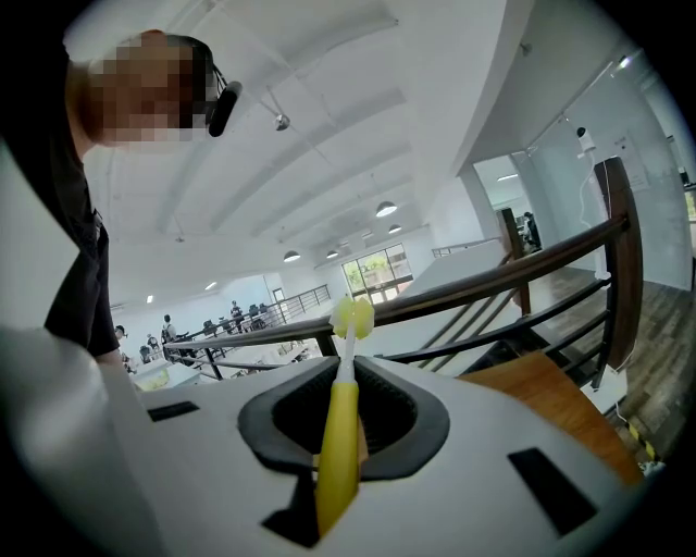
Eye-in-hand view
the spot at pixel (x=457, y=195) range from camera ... 2.66 metres.
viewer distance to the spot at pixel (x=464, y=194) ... 2.38 metres.
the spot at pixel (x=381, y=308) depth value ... 0.57 metres.
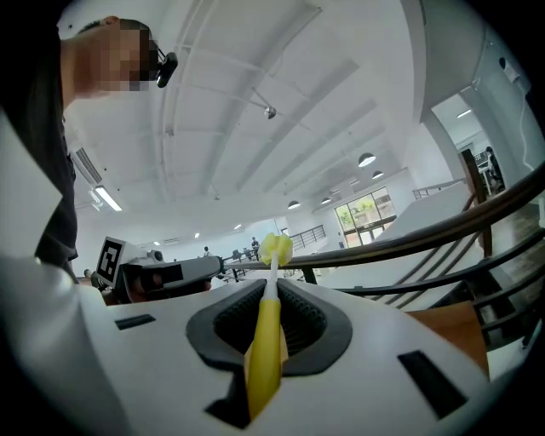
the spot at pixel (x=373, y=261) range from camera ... 0.46 metres.
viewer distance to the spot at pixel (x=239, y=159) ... 3.81 metres.
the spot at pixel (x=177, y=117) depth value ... 1.51 metres.
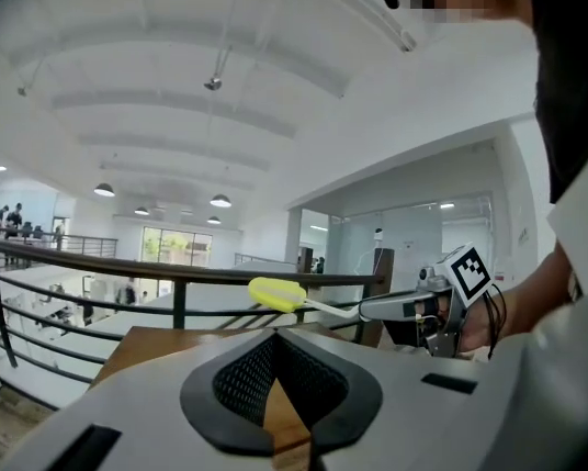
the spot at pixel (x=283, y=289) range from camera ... 0.25 metres.
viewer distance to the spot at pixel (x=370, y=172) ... 1.90 metres.
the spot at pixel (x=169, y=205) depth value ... 5.26 metres.
